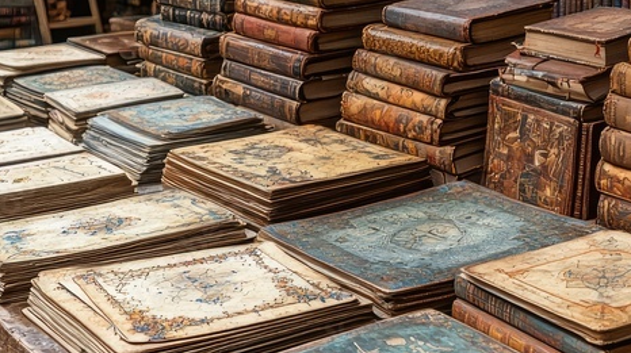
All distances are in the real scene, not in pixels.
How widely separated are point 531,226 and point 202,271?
2.13 feet

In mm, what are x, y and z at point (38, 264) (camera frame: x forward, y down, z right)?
(2263, 164, -515)

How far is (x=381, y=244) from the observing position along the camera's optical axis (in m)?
2.29

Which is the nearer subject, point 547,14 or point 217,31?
point 547,14

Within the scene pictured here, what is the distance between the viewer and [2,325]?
7.08 ft

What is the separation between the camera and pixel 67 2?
24.7ft

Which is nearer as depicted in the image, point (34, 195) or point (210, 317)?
point (210, 317)

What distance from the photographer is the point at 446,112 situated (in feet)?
8.82

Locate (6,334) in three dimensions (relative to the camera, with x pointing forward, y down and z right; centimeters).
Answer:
(214, 28, -54)

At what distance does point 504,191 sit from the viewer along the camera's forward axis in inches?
102

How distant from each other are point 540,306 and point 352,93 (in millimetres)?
1240

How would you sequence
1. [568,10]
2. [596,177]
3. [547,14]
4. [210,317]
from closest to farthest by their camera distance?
[210,317]
[596,177]
[547,14]
[568,10]

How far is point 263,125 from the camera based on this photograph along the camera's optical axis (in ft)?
10.2

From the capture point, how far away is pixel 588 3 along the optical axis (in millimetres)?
3315

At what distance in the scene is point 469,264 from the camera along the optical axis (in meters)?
2.16

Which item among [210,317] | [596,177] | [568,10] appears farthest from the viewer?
[568,10]

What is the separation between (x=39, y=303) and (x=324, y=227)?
1.91 feet

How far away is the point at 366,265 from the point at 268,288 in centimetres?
20

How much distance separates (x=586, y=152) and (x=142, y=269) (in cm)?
91

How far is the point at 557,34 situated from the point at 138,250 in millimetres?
956

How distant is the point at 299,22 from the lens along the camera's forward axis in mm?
3115

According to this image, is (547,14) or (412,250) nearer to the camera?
(412,250)

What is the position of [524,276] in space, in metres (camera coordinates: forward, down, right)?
(1.97, 0.16, 0.34)
